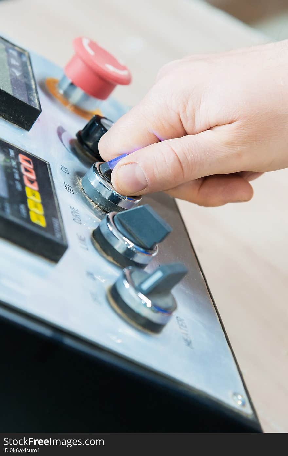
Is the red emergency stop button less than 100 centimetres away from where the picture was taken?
Yes.
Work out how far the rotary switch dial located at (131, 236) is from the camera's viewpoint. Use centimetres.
Roughly 29.8 centimetres.
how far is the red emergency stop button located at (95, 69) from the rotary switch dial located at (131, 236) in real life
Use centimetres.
Roughly 15.9 centimetres.
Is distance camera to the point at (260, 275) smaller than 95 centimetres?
Yes.
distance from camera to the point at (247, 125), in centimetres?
Roughly 36.2 centimetres.
